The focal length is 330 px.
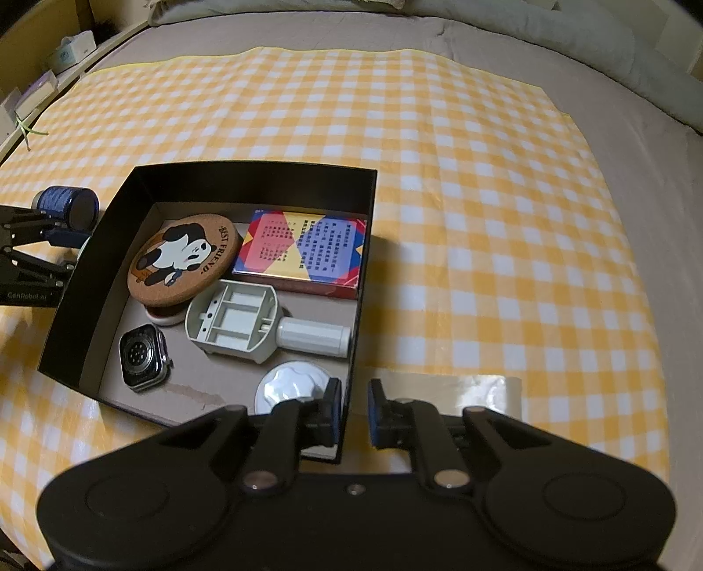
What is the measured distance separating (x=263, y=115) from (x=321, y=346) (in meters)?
0.30

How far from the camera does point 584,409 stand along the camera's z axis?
7.94 inches

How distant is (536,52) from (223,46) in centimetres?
71.2

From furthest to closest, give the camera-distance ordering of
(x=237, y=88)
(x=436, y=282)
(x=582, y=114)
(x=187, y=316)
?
(x=582, y=114), (x=237, y=88), (x=436, y=282), (x=187, y=316)

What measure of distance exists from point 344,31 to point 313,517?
28.58 inches

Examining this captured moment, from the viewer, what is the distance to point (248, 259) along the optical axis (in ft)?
0.72

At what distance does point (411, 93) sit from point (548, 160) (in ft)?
0.64

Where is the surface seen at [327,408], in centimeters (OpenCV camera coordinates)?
(-1.0, 3.2, 9.8)

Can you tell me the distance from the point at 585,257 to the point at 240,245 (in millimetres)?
312

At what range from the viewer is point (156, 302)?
7.55 inches

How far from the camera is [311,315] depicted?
223 millimetres

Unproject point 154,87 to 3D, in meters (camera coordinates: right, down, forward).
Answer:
(-0.341, -0.361, 0.373)

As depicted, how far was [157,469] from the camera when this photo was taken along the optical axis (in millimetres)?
48

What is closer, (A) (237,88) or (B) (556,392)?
(B) (556,392)

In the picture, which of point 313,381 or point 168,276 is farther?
point 168,276

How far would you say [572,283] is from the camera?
0.25 m

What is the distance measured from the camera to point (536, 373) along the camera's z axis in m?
0.21

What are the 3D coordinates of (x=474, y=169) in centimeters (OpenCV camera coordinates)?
(11.8, -13.9, 30.1)

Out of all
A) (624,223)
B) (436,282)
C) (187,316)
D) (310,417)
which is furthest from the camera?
(624,223)

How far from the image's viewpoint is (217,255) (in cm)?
21.2

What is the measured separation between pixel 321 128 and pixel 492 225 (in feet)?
0.68

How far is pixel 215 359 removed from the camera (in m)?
0.21

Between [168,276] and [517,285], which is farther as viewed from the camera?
[517,285]
